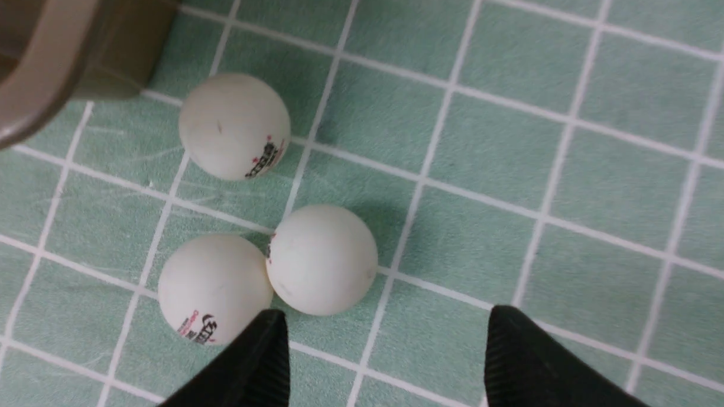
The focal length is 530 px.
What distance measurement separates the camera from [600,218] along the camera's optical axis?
8.01 inches

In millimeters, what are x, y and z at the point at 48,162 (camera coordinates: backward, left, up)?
(-230, 132, 17)

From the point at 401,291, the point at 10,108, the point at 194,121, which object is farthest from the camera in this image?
the point at 401,291

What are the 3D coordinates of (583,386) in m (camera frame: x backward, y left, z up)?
(-0.081, -0.034, -0.028)

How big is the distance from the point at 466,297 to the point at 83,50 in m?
0.150

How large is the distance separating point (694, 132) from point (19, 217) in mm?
273

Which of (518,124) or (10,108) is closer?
(10,108)

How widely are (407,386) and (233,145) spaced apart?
0.112 meters

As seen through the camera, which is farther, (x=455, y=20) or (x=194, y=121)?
(x=455, y=20)

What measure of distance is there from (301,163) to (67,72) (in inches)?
3.82

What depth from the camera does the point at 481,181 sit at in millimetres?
209

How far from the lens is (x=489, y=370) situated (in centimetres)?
11.3

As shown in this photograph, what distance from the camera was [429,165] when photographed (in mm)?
212

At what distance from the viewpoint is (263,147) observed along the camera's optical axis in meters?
0.189

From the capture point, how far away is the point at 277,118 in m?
0.192

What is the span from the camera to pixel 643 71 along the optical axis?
8.12 inches

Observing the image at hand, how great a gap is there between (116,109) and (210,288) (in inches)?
3.92

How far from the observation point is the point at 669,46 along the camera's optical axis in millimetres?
206

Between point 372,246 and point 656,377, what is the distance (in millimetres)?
116

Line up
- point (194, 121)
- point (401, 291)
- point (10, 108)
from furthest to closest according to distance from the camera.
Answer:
point (401, 291) > point (194, 121) > point (10, 108)

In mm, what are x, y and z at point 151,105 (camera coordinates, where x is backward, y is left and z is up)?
(-227, 88, 41)

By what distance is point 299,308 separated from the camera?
0.600ft

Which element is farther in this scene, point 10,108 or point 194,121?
point 194,121
